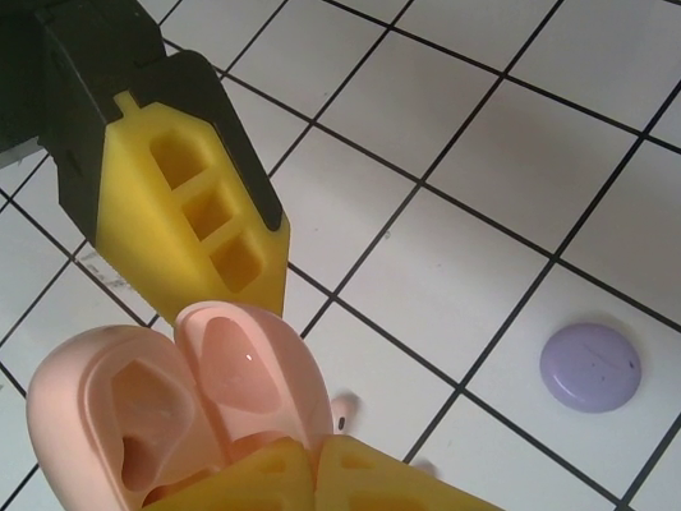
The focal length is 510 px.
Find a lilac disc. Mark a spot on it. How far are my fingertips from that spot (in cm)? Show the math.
Where the fingertips would meet: at (314, 467), depth ≈ 9.3 cm
Lilac disc: at (589, 364), depth ≈ 27.0 cm
Forward = object depth - fingertip depth = 27.0 - 9.3 = 17.7 cm
Right of the fingertips ≈ 15.2 cm
Down from the fingertips ≈ 1.1 cm
Distance = √(forward² + right² + down²) = √(17.7² + 15.2² + 1.1²) = 23.4 cm
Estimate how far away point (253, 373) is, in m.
0.087
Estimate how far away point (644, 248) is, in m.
0.299
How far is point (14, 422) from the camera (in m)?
0.379
